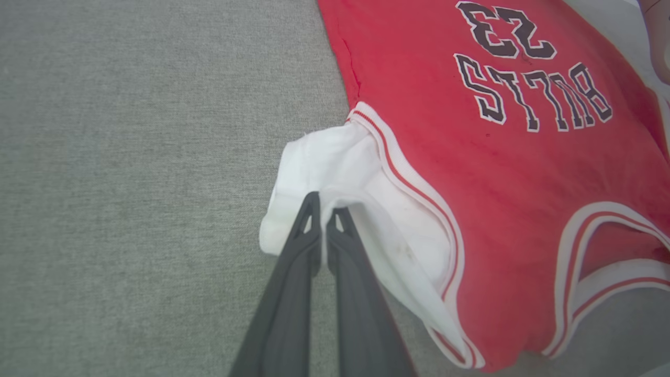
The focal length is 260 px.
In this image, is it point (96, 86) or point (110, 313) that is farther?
point (96, 86)

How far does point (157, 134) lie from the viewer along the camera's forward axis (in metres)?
0.15

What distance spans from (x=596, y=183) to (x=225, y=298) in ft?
0.87

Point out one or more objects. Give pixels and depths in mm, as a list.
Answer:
- garment (470,157): 170 mm

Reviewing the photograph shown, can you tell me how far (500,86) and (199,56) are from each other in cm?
23.1

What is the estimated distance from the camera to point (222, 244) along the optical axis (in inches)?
5.26

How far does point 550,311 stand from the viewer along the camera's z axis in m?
0.14

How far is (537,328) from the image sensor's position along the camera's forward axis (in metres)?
0.14

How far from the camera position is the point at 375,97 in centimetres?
17.8

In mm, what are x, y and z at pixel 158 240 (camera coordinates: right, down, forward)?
(-90, 31, 129)

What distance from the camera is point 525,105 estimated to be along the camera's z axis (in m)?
0.20

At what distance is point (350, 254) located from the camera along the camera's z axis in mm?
72

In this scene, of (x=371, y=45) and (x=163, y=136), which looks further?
(x=371, y=45)

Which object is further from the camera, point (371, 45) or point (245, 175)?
point (371, 45)

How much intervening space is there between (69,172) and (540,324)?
0.899 ft

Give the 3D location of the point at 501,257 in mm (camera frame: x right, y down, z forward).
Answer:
(101, 47, 151)

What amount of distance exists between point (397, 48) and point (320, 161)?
129mm

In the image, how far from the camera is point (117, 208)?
129 mm
